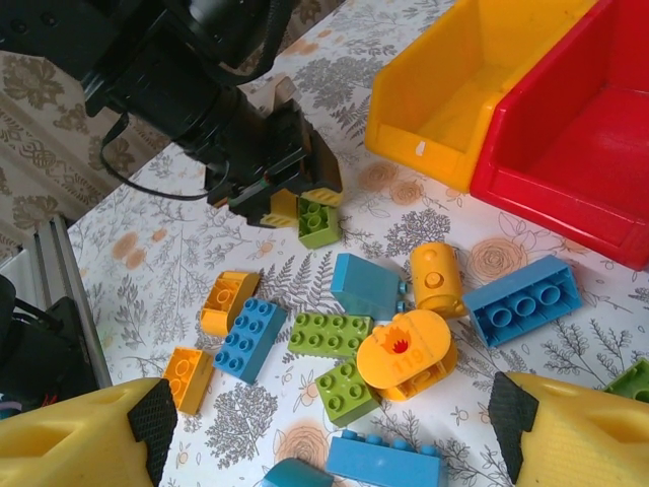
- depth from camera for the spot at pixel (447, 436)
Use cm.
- approx. 23.9 cm
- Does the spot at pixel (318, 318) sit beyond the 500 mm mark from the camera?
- no
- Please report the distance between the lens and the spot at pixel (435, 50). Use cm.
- approx. 36.7 cm
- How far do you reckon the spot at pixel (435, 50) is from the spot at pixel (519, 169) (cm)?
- approx. 14.3 cm
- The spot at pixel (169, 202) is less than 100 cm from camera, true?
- yes
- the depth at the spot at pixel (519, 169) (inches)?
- approx. 12.3 in
